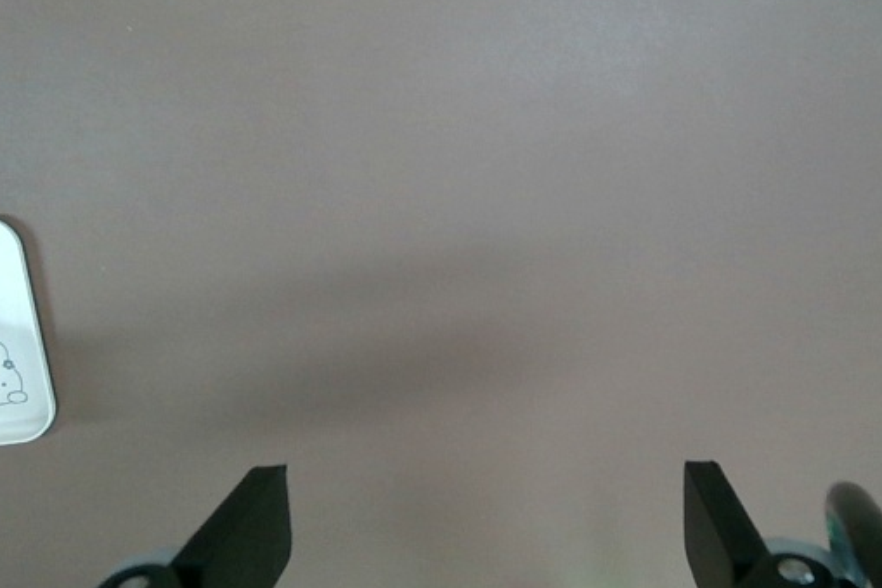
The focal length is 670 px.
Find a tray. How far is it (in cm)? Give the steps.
Pixel: (9, 332)
Endpoints: (14, 229), (14, 443)
Size in the image = 443 - 229 = 214 px
True size ≈ 20.9 cm
Depth = focal length · true size / size in the image = 670 · 20.9 / 214 = 65.4 cm
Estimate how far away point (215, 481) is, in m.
0.66
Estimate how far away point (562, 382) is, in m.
0.66
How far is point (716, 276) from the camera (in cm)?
64.8
